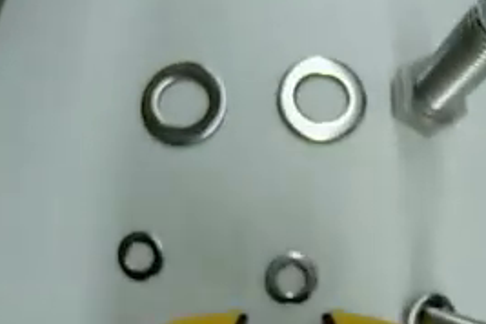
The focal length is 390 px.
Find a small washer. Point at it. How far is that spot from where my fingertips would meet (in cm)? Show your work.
Where the fingertips would meet: at (281, 322), depth ≈ 12.5 cm
Small washer: at (315, 66), depth ≈ 15.5 cm
Ahead = object depth − fingertip depth = 15.5 − 12.5 = 3.0 cm
Right of the fingertips ≈ 1.5 cm
Down from the fingertips ≈ -9.4 cm
Distance = √(ahead² + right² + down²) = √(3.0² + 1.5² + (-9.4)²) = 10.0 cm
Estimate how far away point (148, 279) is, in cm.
13.3
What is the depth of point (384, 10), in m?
0.164
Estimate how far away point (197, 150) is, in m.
0.147
